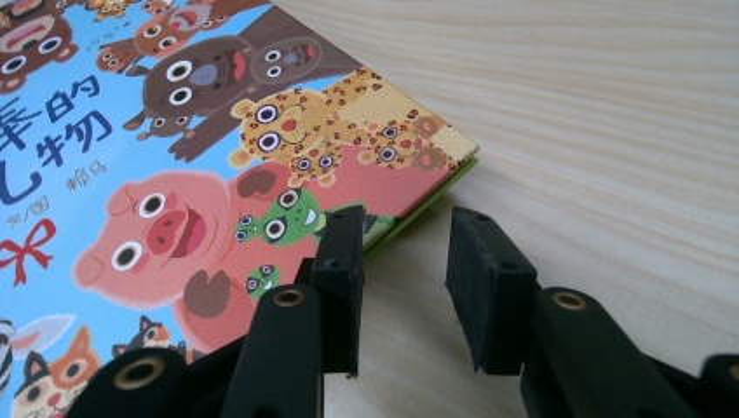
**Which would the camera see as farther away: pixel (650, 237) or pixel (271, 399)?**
pixel (650, 237)

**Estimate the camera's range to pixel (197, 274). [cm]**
10.7

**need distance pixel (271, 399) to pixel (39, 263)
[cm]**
12.5

